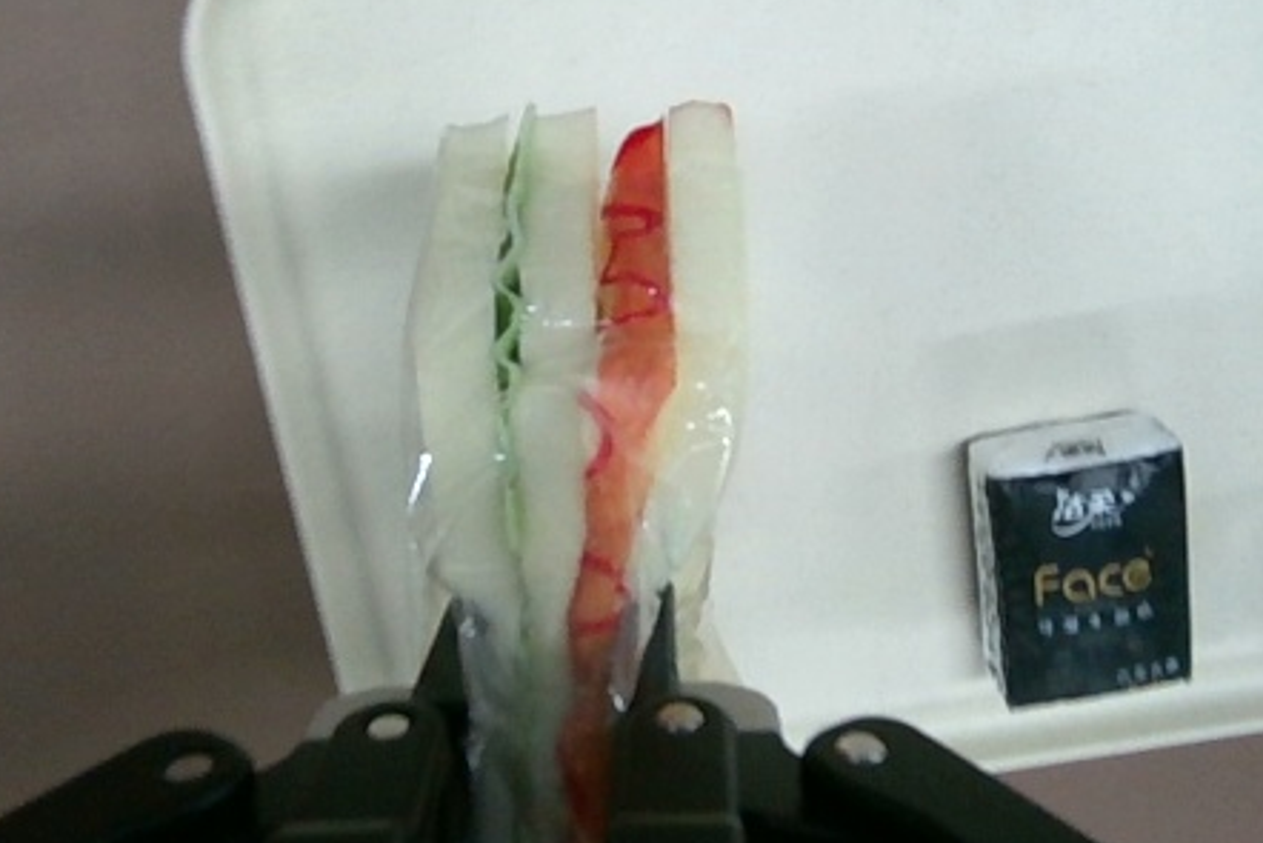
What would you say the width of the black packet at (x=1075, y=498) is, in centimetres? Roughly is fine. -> About 6 cm.
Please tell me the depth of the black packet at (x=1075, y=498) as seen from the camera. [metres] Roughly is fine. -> Roughly 0.30 m from the viewpoint.
